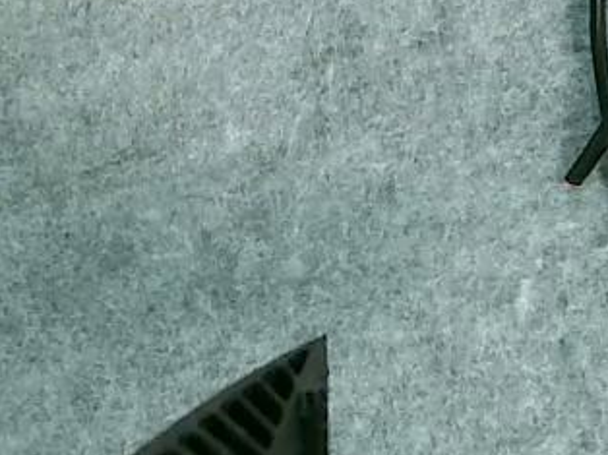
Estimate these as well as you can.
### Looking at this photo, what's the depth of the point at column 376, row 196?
Somewhere near 8.9 inches.

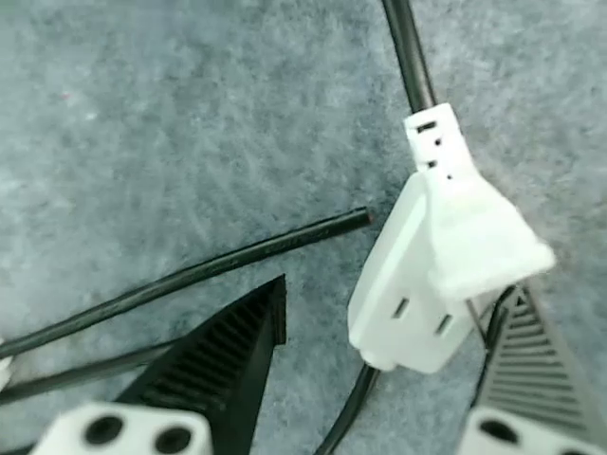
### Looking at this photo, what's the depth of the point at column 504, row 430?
Somewhere near 2.7 inches.

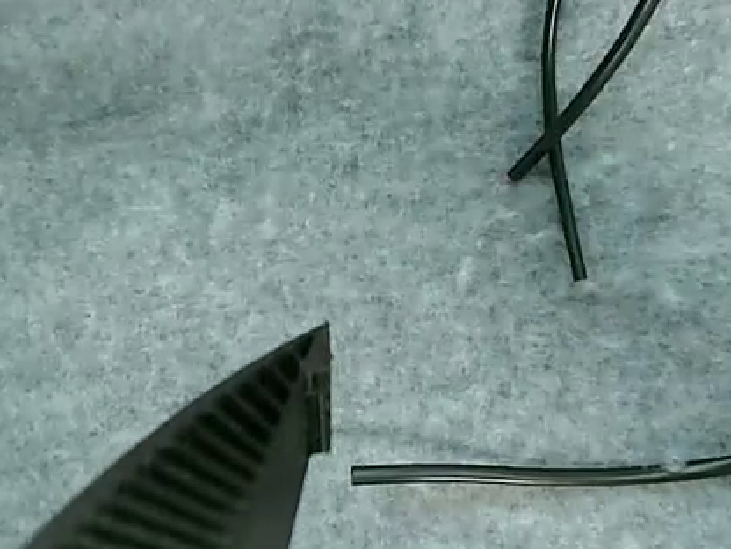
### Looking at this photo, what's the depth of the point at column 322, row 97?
Somewhere near 9.0 inches.

